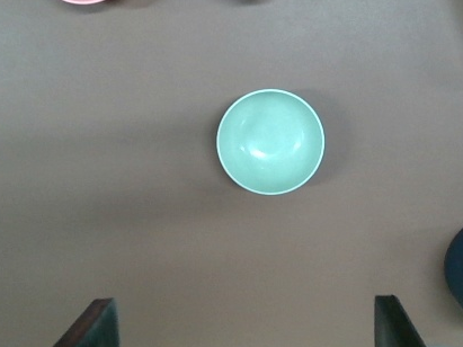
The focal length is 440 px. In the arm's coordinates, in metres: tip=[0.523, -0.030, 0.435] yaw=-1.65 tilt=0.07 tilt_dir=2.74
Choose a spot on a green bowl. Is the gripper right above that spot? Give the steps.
Green bowl: at (269, 139)
Where the gripper would land: (272, 128)
Error right in the image ~ -0.005 m
Error up in the image ~ -0.014 m
Image right, in the arm's axes = (cos(yaw), sin(yaw)) = (cos(-1.65), sin(-1.65)) = (-0.079, -0.997)
Image up, in the arm's axes = (-sin(yaw), cos(yaw)) = (0.997, -0.079)
Move = error right * image right + error up * image up = -0.005 * (-0.079, -0.997) + (-0.014) * (0.997, -0.079) = (-0.014, 0.006) m
Target = tip + move = (0.523, -0.030) + (-0.014, 0.006) = (0.509, -0.024) m
Length of the move = sqrt((-0.014)**2 + 0.006**2) = 0.015 m
Lined up (within 0.02 m)? 0.015 < 0.02, so yes
